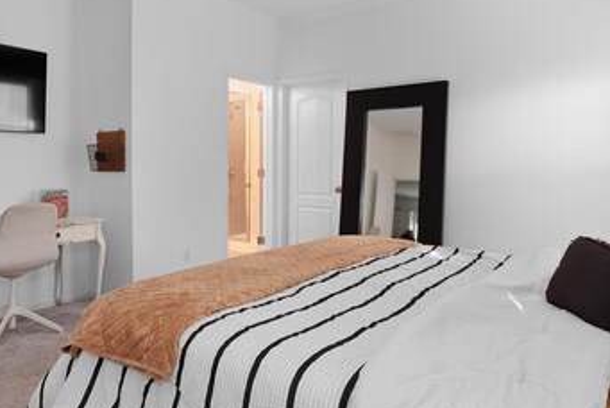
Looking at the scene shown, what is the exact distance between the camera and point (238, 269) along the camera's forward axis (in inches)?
82.4

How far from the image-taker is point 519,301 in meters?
1.87

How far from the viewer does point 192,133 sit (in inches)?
168

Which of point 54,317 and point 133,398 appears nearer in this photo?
point 133,398

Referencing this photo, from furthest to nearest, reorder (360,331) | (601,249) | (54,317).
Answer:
(54,317)
(601,249)
(360,331)

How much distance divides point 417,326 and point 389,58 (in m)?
3.48

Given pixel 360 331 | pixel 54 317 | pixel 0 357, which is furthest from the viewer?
pixel 54 317

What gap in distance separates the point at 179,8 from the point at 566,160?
10.4 feet

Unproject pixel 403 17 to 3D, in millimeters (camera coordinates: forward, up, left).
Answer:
(4420, 1638, -837)

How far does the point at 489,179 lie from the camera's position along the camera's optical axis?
4.15m

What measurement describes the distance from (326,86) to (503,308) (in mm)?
3600

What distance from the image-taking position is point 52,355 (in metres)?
2.91

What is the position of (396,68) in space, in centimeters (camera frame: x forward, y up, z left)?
(450, 120, -78)

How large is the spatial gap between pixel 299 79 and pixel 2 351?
11.5 ft

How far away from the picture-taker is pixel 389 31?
4506 millimetres

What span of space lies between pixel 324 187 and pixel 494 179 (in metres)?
1.58

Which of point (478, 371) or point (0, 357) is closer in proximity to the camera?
point (478, 371)

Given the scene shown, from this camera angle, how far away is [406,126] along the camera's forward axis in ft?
14.6

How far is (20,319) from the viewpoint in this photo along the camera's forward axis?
347cm

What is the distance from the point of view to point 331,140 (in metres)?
5.01

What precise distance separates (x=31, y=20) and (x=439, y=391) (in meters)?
3.77

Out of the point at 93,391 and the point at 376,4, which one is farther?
the point at 376,4

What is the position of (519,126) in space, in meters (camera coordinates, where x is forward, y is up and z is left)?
(4.02, 0.61, -1.59)
